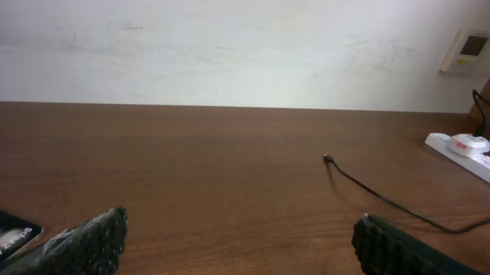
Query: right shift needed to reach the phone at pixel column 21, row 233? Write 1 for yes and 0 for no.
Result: 0
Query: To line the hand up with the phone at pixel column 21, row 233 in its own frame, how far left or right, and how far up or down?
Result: Go 0.234m left and 0.131m down.
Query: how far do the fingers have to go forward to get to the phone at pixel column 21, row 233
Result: The phone at pixel column 21, row 233: 0.116m.
